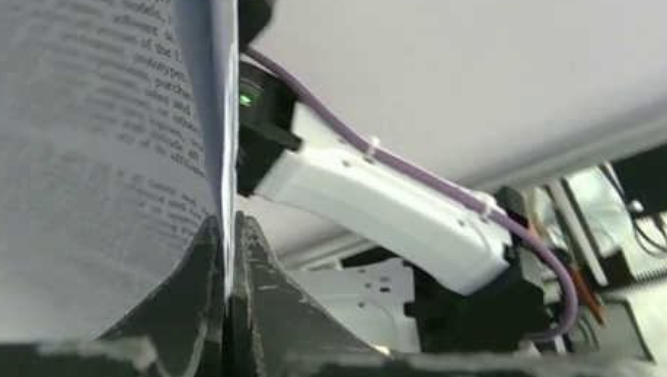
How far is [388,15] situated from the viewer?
0.695m

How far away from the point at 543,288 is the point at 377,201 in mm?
133

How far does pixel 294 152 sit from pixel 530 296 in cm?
19.8

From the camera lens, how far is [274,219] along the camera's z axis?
2.849 feet

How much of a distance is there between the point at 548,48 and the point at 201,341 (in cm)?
73.0

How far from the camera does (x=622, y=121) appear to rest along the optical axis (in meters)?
0.812

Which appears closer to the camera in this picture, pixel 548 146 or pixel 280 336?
pixel 280 336

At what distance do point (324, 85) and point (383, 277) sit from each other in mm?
280

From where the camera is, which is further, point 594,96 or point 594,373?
point 594,96

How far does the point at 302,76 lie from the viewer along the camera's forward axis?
0.740m

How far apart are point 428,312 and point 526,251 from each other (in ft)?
0.296

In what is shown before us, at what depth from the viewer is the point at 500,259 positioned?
470 millimetres

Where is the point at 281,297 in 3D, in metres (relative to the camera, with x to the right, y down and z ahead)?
(-0.008, 0.016, 0.093)

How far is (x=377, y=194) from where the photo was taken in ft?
1.424

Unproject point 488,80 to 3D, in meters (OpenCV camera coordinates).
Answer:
(0.177, -0.127, 0.761)

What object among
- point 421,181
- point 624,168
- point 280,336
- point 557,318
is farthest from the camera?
point 624,168

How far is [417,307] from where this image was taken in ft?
1.756

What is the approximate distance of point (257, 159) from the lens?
0.402 metres

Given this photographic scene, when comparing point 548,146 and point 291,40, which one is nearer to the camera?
point 291,40

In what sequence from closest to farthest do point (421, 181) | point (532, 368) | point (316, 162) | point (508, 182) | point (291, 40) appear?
point (532, 368), point (316, 162), point (421, 181), point (291, 40), point (508, 182)

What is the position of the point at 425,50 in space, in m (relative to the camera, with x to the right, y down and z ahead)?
(0.102, -0.157, 0.727)

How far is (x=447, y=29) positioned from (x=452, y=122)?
5.00 inches

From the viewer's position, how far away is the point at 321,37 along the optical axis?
2.313 ft
